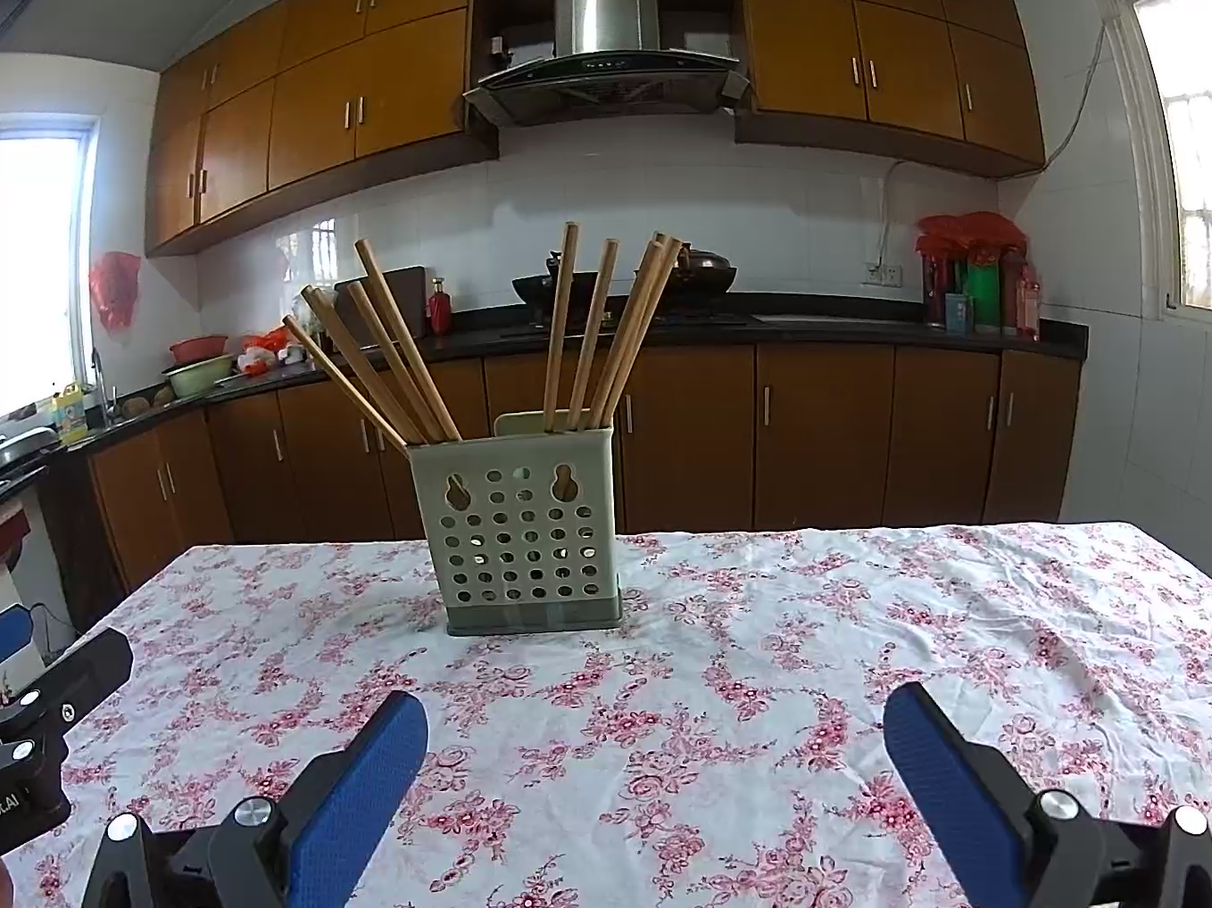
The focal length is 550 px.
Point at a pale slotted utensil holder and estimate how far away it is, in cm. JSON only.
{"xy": [516, 512], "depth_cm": 35.0}
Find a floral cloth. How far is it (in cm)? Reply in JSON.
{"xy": [659, 874], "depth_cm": 20.8}
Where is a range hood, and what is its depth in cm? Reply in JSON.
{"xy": [610, 65], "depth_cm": 120.8}
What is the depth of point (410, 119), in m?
1.302
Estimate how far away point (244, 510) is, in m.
1.645
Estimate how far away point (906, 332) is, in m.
1.460
